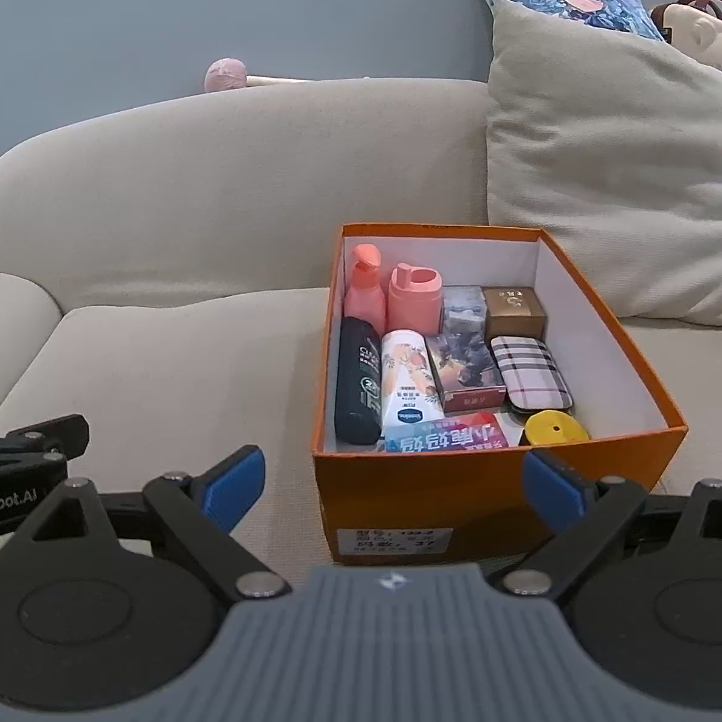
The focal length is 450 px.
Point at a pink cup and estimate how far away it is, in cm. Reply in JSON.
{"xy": [413, 296], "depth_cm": 41.1}
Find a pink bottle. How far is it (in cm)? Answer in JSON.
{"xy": [365, 293], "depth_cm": 42.0}
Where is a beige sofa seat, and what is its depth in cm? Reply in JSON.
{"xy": [172, 371], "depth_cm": 42.9}
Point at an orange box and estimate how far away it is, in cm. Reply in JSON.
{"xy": [464, 500], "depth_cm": 22.8}
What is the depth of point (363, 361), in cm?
38.2
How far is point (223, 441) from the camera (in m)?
0.356
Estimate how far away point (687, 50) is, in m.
0.545
